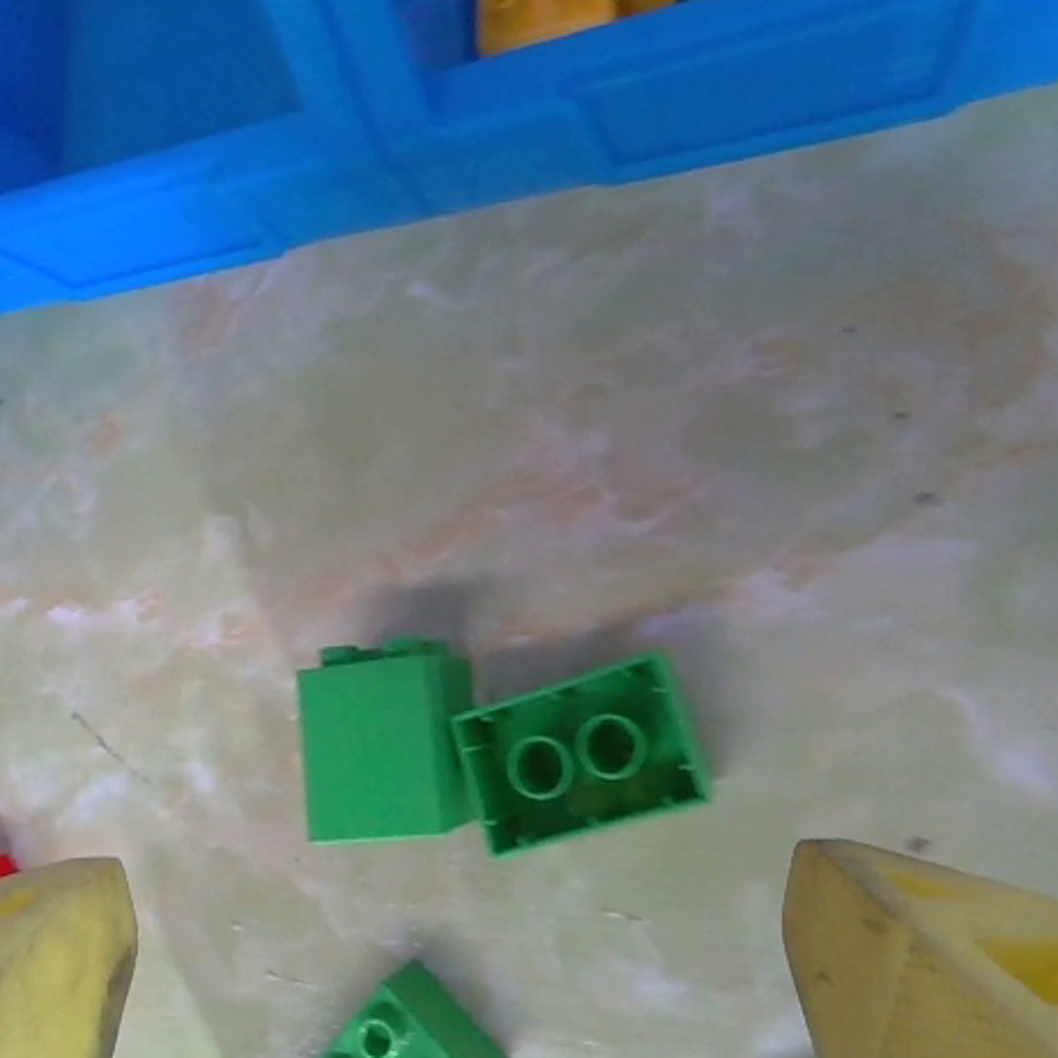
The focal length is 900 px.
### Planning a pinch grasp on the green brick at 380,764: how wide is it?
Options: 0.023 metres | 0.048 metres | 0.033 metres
0.033 metres

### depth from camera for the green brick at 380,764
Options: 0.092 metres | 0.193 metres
0.193 metres

